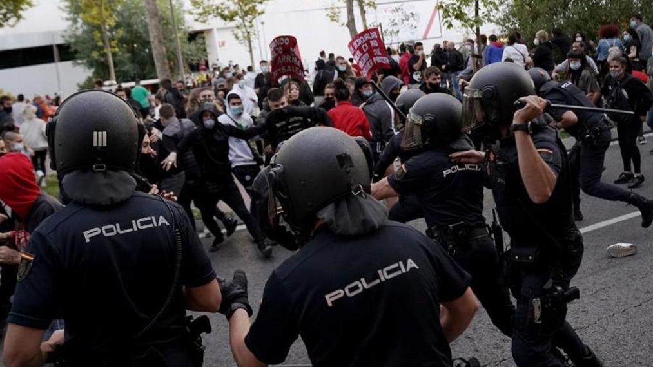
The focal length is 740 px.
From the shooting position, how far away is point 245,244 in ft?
28.8

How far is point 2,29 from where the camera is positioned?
45716mm

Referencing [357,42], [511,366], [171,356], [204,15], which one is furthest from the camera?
[204,15]

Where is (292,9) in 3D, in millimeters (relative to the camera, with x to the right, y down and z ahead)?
(-2089, -10807, 46066)

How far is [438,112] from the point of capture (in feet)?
14.9

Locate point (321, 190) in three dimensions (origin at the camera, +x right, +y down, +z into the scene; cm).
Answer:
(-1, 2, 237)

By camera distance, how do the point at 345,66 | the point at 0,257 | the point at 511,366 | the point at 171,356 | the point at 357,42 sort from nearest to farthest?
the point at 171,356 < the point at 0,257 < the point at 511,366 < the point at 357,42 < the point at 345,66

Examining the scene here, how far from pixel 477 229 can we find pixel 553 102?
249cm

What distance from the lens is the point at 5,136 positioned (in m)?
7.48

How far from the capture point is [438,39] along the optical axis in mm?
47905

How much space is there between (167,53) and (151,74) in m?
2.60

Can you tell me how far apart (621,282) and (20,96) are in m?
15.3

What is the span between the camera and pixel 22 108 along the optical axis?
50.7ft

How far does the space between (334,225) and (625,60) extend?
8478mm

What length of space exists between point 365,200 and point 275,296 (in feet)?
1.38

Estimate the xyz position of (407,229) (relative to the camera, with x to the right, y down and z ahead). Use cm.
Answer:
(27, 15, 245)

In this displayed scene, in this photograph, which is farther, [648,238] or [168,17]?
[168,17]

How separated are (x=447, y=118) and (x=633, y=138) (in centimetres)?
568

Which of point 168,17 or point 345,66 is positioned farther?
point 168,17

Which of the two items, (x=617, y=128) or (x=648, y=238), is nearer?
(x=648, y=238)

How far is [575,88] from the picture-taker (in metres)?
6.71

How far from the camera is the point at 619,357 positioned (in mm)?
4762

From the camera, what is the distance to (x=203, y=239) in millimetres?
9297
